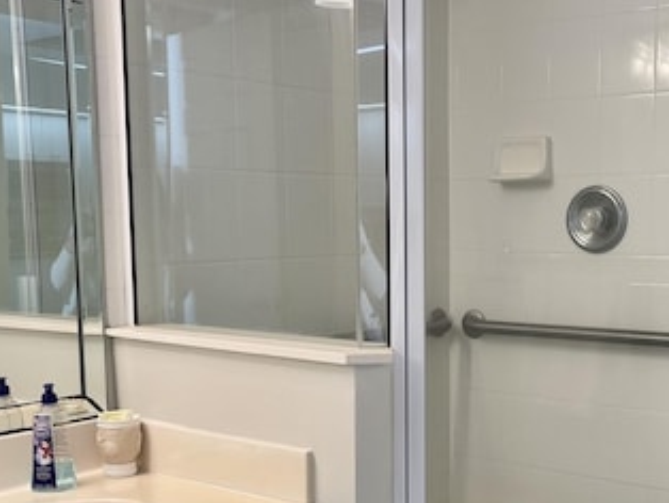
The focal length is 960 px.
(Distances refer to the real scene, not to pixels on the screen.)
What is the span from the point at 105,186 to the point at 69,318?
29 cm

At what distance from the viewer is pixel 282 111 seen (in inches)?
83.0

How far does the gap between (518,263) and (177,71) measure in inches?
34.6

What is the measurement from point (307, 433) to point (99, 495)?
42cm

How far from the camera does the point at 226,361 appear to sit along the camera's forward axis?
6.12 feet

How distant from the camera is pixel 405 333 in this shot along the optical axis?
1.72 meters

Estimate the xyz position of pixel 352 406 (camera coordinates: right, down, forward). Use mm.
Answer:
(31, 266, 1650)

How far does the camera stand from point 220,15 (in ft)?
7.04

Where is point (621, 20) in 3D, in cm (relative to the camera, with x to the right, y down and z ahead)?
(68, -55, 226)

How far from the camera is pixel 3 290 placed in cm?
194

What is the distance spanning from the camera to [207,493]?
6.00ft

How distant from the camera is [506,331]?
225cm

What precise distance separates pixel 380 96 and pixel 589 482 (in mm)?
1147

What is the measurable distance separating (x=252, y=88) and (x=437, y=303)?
63cm

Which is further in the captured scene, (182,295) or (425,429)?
(182,295)

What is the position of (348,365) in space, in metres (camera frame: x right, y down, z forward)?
(0.02, 0.19, 1.64)

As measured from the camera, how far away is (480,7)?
2158mm

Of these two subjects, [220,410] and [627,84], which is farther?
[627,84]

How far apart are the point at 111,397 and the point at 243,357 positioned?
1.36ft

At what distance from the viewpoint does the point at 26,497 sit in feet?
5.98
